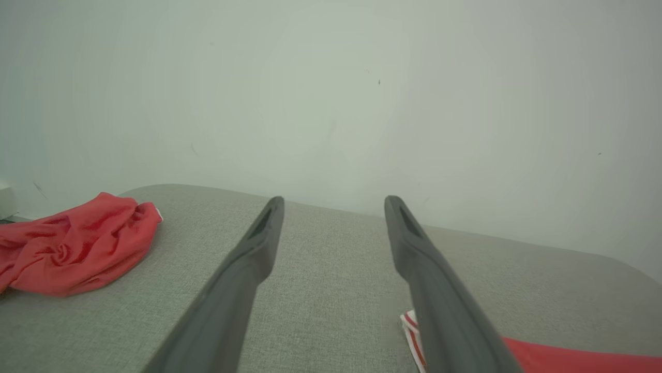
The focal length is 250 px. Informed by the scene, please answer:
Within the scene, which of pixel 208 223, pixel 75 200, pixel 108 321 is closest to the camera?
pixel 108 321

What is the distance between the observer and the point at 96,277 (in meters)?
0.230

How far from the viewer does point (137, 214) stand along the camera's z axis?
313 millimetres

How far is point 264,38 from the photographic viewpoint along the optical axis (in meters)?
0.527

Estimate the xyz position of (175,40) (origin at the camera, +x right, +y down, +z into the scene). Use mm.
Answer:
(-343, -346, 529)

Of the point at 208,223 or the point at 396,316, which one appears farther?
the point at 208,223

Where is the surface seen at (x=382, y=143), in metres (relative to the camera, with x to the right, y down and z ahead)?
(0.120, -0.130, 0.597)

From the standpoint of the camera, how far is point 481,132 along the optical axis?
581 mm

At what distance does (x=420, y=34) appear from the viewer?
0.517 meters

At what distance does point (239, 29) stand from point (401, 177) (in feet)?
1.619

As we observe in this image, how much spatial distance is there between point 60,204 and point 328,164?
2.537ft

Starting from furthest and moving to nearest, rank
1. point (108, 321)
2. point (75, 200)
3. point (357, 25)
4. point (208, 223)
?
1. point (75, 200)
2. point (357, 25)
3. point (208, 223)
4. point (108, 321)

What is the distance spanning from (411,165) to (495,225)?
290 mm

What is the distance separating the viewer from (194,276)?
0.269m

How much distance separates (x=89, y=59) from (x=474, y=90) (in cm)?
88.5

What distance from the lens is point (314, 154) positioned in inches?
24.05

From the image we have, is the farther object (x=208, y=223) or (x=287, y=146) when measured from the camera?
(x=287, y=146)

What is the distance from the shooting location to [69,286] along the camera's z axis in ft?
0.709

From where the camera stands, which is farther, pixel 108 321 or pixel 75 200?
pixel 75 200

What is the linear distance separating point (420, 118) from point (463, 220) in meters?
0.297

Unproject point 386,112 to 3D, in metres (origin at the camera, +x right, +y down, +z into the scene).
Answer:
(0.125, -0.197, 0.572)

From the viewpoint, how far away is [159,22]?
1.700ft

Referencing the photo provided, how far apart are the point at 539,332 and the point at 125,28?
2.964ft
